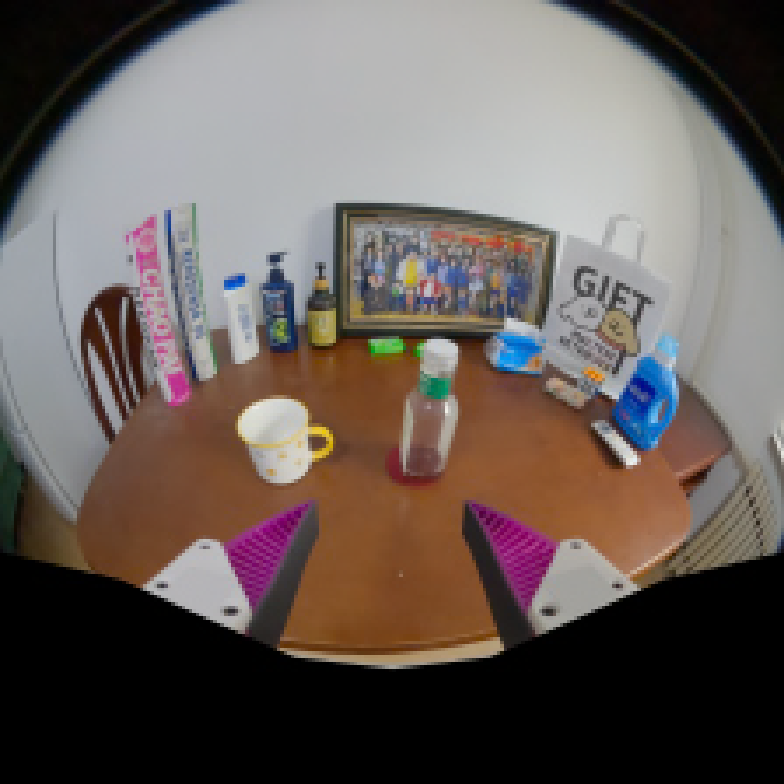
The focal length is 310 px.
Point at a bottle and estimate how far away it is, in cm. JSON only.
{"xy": [428, 411], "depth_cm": 34.3}
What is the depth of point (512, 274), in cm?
75.2
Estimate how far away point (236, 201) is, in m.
0.604
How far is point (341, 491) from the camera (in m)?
0.402
